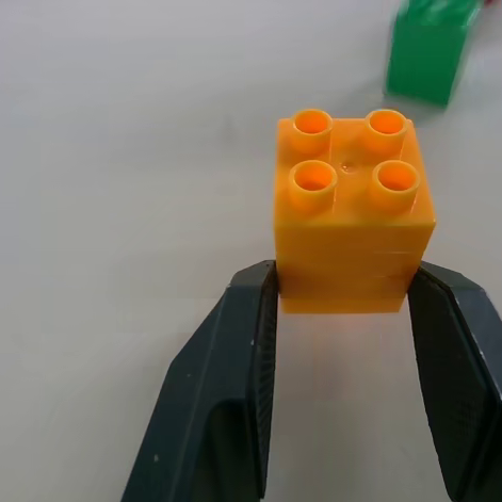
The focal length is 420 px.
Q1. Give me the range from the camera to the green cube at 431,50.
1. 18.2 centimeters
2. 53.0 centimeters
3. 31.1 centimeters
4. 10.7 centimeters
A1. 1. 18.2 centimeters

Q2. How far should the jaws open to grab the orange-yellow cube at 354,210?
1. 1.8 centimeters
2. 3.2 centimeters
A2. 2. 3.2 centimeters

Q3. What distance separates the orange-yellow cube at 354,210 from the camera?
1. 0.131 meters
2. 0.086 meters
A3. 2. 0.086 meters

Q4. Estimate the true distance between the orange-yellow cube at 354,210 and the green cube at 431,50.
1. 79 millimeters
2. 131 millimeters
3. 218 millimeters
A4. 2. 131 millimeters

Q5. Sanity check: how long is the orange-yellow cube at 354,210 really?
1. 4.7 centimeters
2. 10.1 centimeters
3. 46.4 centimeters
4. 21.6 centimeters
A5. 1. 4.7 centimeters

